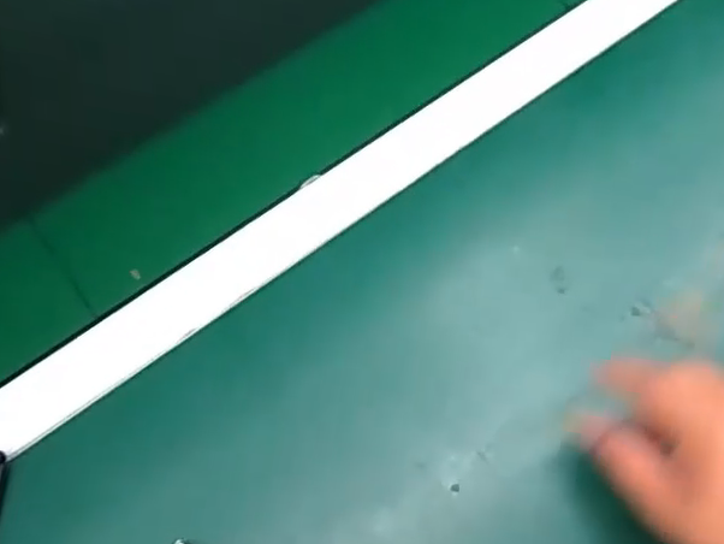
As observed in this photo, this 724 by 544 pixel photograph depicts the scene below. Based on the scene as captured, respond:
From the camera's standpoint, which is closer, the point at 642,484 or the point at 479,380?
the point at 642,484

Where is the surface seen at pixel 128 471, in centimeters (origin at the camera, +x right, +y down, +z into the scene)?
(-14.1, 12.2, 43.6)

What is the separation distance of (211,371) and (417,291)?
0.465 feet

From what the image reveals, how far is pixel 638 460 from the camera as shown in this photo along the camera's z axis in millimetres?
347

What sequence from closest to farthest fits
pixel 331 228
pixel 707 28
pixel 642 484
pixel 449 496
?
pixel 642 484 → pixel 449 496 → pixel 331 228 → pixel 707 28

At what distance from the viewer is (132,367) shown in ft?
1.507

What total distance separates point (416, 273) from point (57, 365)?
233 mm

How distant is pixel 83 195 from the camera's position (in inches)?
19.47

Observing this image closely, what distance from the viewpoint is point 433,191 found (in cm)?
49.7

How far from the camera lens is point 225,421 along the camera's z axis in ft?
1.457

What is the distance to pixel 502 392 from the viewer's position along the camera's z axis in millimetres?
447

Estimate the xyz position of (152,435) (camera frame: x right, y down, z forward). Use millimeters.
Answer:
(-128, 102, 445)

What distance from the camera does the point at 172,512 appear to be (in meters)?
0.428

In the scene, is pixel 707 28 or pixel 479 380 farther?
pixel 707 28

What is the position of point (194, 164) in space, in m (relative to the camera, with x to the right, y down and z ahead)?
(-0.114, -0.071, 0.522)

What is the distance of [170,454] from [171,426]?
17mm

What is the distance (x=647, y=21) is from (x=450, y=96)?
0.164 meters

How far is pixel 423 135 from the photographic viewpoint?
515mm

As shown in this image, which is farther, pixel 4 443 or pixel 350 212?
pixel 350 212

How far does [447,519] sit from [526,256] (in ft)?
0.585

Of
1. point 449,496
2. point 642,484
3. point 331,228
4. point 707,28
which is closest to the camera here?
point 642,484

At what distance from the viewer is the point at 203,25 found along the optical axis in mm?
677

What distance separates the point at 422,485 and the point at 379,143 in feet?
0.769
